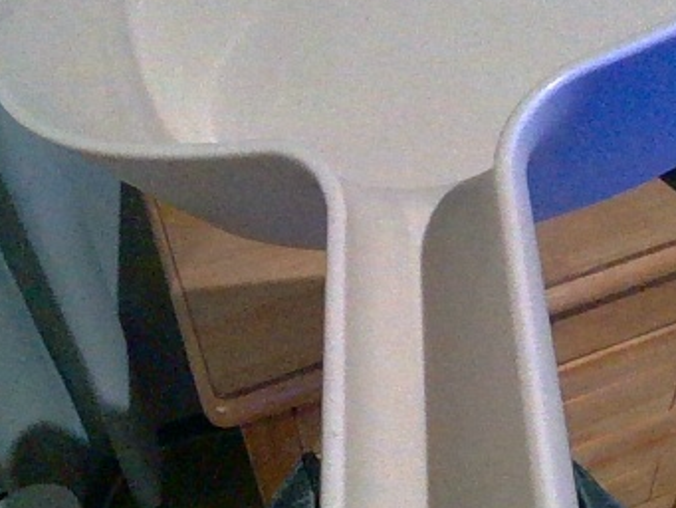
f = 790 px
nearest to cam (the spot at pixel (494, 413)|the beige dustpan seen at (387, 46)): the spot at pixel (494, 413)
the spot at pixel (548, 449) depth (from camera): 0.079 m
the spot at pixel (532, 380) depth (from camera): 0.084 m
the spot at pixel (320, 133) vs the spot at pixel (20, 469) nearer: the spot at pixel (320, 133)
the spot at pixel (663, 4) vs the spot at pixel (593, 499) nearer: the spot at pixel (593, 499)
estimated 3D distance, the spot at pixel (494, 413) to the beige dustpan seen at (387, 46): 0.154 m
